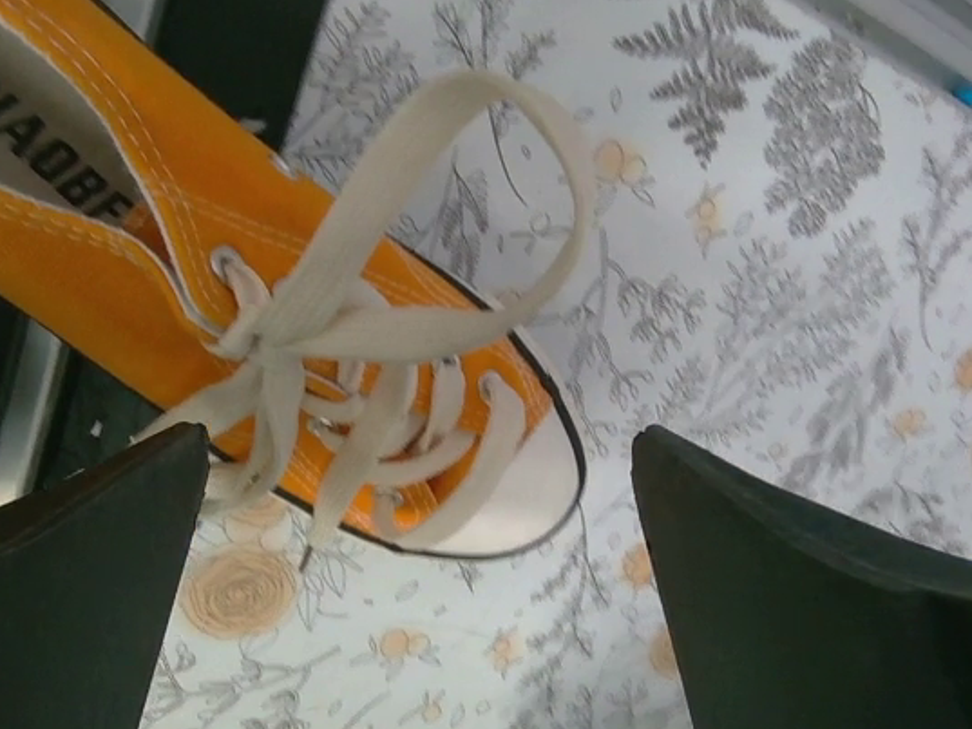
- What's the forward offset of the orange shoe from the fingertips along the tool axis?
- ~2.2 inches.
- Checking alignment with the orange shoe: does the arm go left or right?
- Left.
